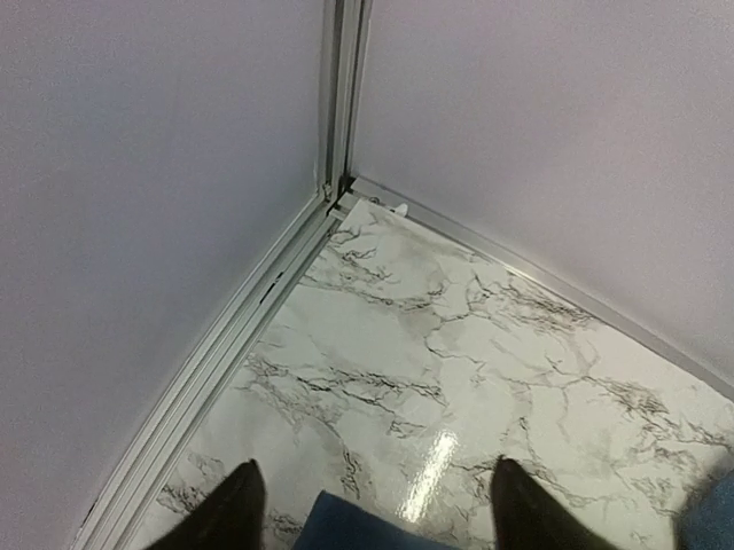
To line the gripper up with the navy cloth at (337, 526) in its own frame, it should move 3 cm to the left and 20 cm down.
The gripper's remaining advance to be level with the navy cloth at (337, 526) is 10 cm.
